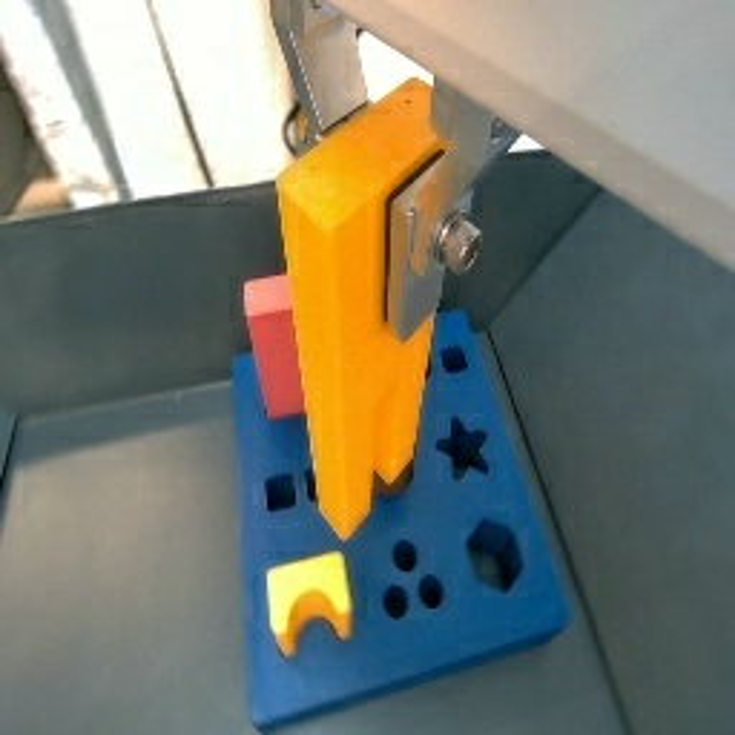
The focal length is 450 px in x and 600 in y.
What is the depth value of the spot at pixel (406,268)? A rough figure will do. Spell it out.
thirteen centimetres
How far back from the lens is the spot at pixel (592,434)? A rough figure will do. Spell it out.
thirty-nine centimetres
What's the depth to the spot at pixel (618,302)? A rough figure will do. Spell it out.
thirty-nine centimetres
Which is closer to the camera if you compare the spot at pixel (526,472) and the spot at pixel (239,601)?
the spot at pixel (239,601)
